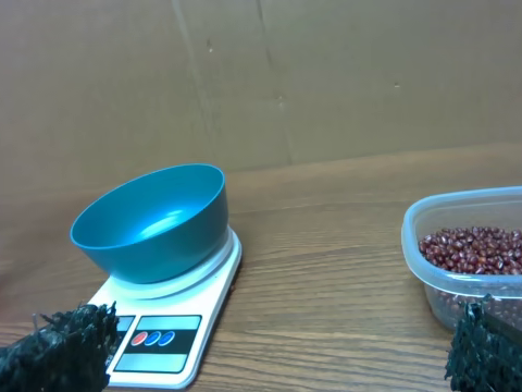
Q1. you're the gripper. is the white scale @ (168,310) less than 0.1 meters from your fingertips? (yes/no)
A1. no

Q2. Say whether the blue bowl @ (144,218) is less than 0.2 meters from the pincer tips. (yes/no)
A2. no

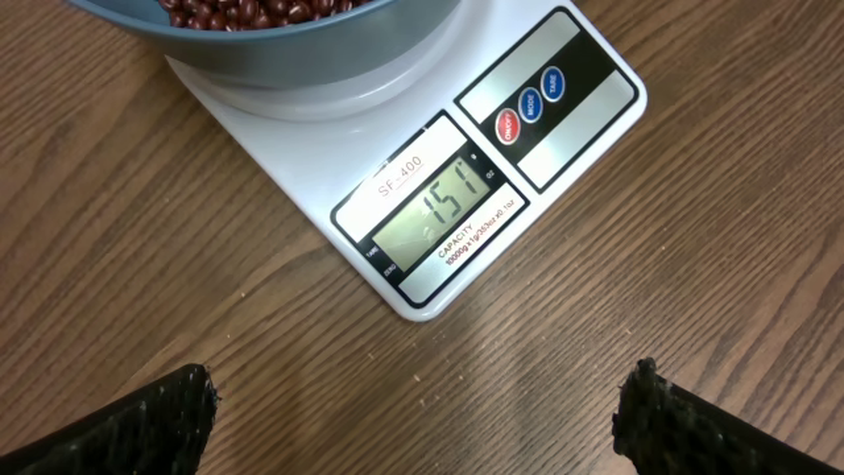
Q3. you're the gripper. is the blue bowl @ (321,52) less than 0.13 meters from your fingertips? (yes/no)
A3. yes

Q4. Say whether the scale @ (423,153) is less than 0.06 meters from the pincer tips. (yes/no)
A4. no

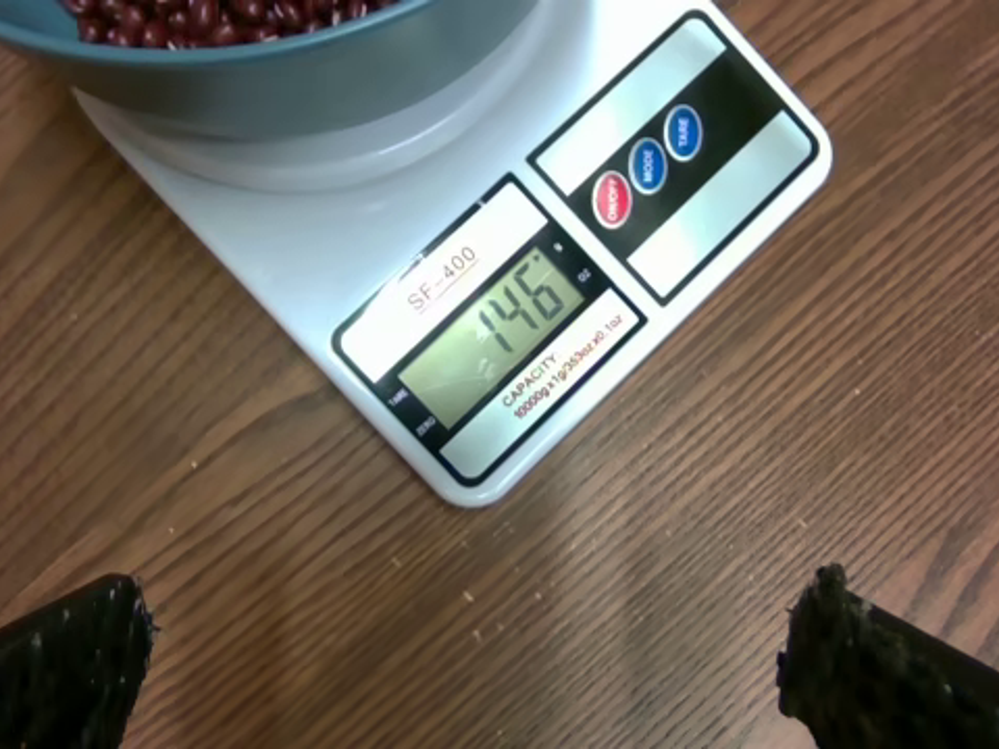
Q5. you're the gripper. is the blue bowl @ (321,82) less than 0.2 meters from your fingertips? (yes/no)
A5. yes

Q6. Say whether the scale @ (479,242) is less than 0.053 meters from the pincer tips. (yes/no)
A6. no

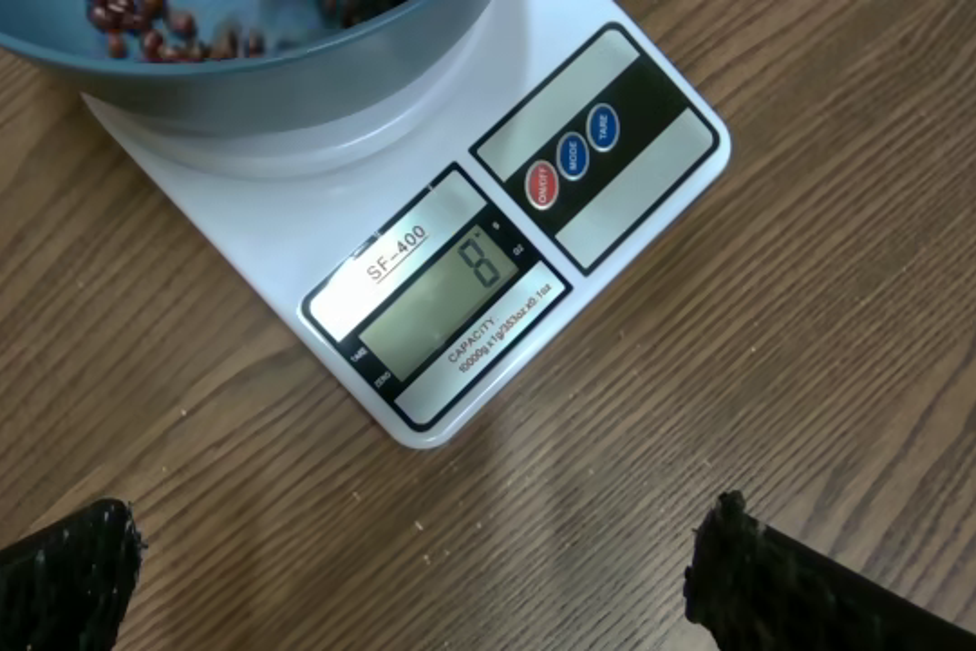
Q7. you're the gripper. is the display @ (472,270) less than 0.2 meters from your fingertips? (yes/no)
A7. yes

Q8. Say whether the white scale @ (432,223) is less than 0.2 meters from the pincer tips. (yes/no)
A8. yes

